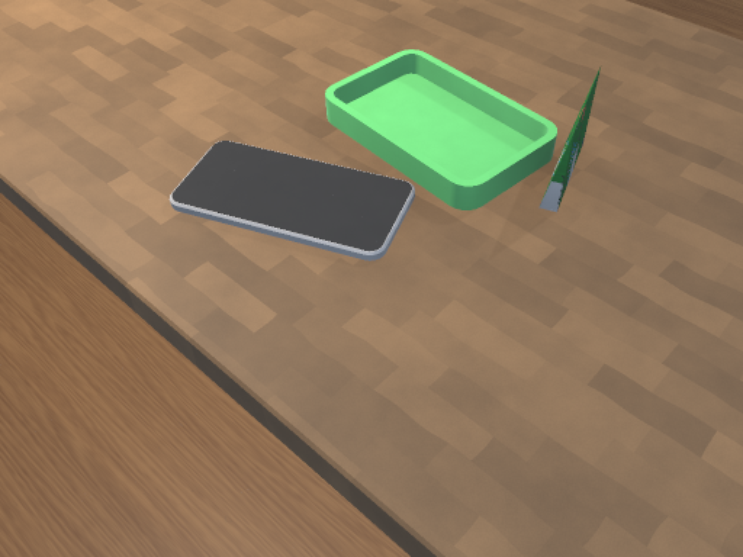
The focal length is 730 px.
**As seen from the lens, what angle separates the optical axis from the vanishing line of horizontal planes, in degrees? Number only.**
47

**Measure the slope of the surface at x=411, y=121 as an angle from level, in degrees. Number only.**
0

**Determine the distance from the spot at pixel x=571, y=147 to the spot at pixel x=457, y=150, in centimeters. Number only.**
10.3

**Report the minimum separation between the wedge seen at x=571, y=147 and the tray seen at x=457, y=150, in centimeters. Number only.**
0.5

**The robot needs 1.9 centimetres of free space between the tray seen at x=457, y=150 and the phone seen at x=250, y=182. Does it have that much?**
No.

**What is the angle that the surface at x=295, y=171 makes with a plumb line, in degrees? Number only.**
90

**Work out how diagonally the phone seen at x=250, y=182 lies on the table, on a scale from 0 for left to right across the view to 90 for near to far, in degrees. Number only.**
21

